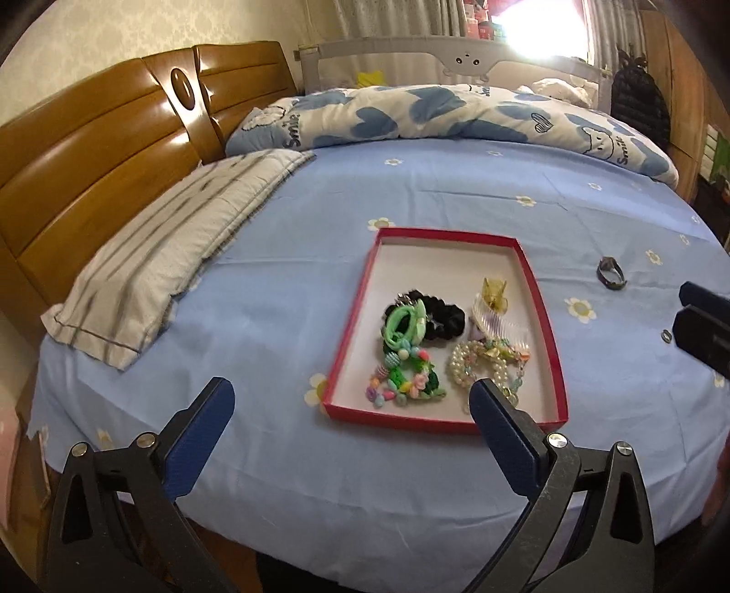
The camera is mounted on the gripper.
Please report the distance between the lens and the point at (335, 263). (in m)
About 0.398 m from the camera.
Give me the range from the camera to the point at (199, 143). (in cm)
Roughly 79.5 cm.
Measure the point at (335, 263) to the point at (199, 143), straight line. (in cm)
About 84.0 cm.
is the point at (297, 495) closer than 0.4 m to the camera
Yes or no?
Yes.
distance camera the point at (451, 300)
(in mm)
321 mm.
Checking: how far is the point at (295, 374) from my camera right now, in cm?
It's roughly 27.0 cm from the lens.
